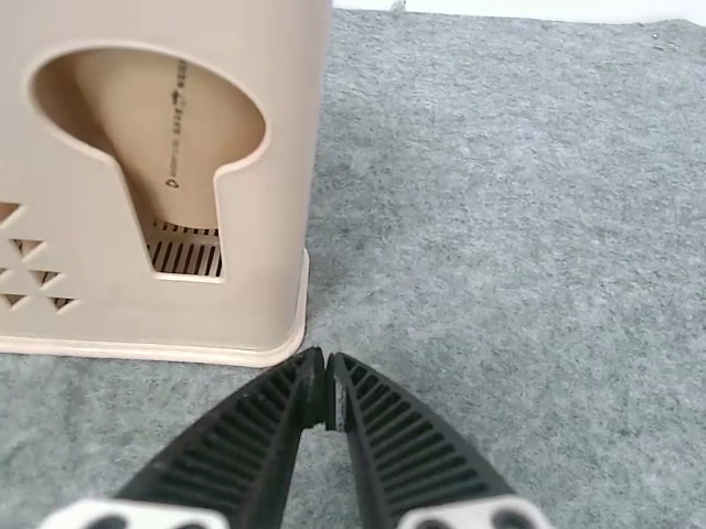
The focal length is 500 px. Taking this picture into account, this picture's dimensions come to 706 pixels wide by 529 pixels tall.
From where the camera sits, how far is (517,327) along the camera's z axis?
204mm

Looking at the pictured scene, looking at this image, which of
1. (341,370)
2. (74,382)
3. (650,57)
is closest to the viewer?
(341,370)

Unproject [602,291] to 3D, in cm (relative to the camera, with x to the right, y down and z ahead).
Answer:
(11.1, 1.3, 22.0)

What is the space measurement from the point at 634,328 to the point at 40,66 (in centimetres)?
22.2

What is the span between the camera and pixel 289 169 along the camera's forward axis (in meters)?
0.121

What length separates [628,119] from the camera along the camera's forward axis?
29.0 cm

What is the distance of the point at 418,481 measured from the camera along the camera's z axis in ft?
0.284

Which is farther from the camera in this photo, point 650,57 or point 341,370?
point 650,57

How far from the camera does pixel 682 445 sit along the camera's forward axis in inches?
7.24

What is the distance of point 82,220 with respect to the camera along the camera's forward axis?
128 mm

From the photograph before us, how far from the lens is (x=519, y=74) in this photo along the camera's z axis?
0.304 meters

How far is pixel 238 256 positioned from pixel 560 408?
13.2 centimetres

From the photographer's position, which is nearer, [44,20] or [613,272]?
[44,20]

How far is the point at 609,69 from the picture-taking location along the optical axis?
31.7 centimetres

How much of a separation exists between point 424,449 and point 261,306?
7.8 cm

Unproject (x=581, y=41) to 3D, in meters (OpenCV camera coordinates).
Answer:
(0.154, -0.145, 0.332)

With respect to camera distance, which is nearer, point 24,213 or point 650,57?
point 24,213

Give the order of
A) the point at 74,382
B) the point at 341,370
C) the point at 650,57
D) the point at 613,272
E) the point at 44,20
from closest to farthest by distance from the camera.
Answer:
the point at 44,20 < the point at 341,370 < the point at 74,382 < the point at 613,272 < the point at 650,57

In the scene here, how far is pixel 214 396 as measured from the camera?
172 mm

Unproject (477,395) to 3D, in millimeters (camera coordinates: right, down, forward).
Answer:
(48, 50, 186)

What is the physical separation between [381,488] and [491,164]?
0.205 meters

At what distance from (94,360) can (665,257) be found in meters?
0.245

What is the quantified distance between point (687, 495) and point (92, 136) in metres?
0.217
